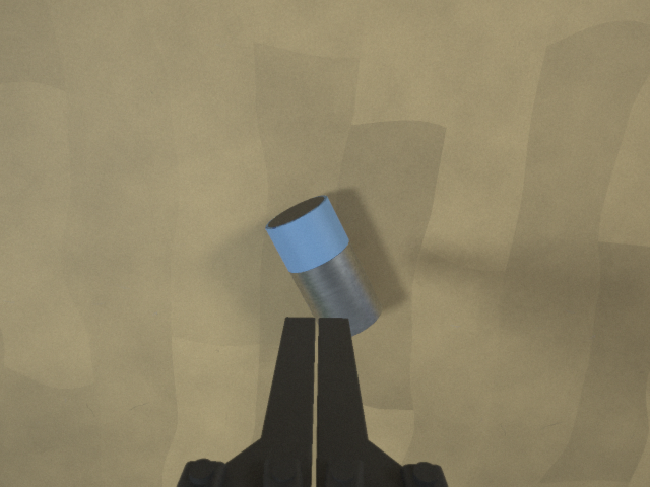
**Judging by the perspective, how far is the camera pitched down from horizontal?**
About 72 deg

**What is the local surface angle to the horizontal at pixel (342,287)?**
About 19 deg

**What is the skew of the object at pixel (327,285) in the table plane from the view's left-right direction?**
About 64 deg

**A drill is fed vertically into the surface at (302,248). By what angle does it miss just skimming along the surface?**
About 80 deg

